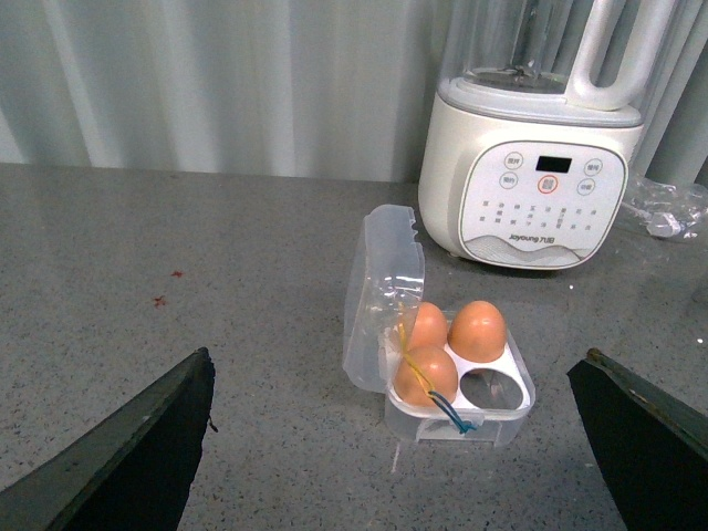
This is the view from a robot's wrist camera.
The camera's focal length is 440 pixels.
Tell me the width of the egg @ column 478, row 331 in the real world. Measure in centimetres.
4.0cm.

